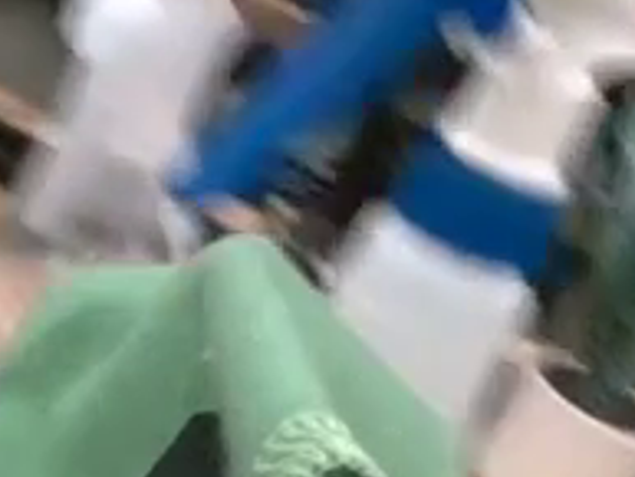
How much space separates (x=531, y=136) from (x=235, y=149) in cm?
7.1

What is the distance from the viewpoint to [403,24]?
0.598 ft

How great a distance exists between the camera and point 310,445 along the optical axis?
8.7 cm

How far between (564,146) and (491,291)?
0.108 ft

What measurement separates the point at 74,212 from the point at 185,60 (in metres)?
0.045

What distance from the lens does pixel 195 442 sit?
0.095m

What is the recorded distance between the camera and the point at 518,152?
22.6 centimetres

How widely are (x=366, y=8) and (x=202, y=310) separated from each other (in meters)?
0.080

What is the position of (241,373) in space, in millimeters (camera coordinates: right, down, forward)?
(-7, 13, 102)

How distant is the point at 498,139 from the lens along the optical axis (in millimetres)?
225

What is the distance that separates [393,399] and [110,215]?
0.459ft

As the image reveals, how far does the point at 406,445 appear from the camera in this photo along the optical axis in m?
0.124

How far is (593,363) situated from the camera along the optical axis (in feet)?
2.163

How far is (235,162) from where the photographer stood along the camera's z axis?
0.181m

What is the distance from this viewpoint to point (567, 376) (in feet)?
2.237

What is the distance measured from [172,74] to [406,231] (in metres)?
0.062

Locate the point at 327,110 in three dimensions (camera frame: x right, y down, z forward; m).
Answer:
(0.001, -0.021, 0.183)

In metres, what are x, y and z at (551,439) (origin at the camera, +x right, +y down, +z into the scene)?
(0.133, 0.117, 0.643)
